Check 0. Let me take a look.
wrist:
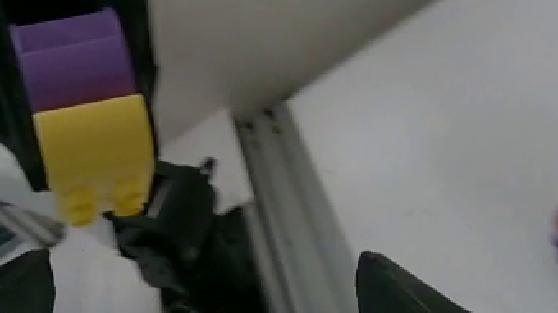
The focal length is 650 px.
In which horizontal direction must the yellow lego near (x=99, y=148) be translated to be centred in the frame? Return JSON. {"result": "right"}
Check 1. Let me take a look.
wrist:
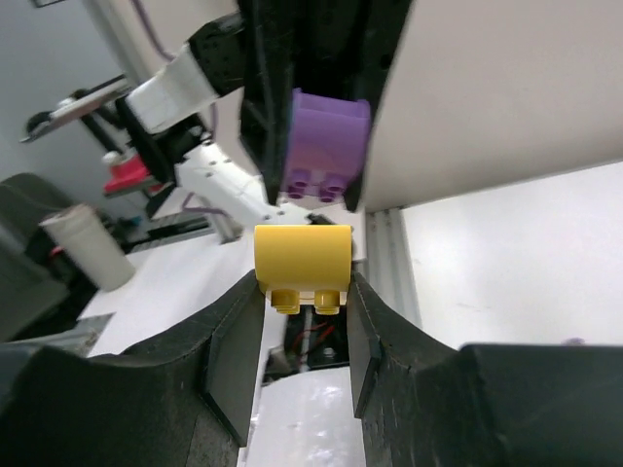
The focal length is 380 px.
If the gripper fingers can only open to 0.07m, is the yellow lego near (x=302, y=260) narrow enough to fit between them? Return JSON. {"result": true}
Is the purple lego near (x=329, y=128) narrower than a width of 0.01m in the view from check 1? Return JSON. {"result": false}
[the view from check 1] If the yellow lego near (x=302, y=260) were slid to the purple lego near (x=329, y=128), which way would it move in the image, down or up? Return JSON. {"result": "up"}
